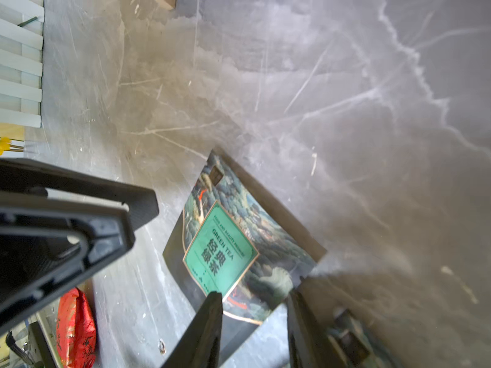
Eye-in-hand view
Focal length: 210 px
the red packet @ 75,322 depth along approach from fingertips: 7.0 cm.
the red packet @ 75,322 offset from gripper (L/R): 18.5 cm left.
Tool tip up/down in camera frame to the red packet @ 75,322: Down.
